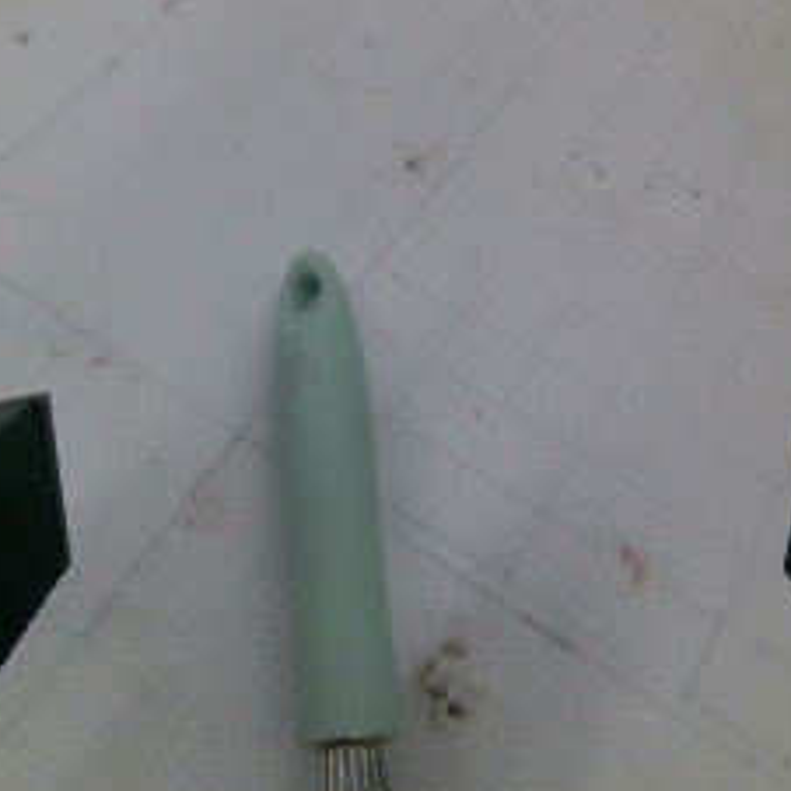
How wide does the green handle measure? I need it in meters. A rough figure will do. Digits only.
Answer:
0.02
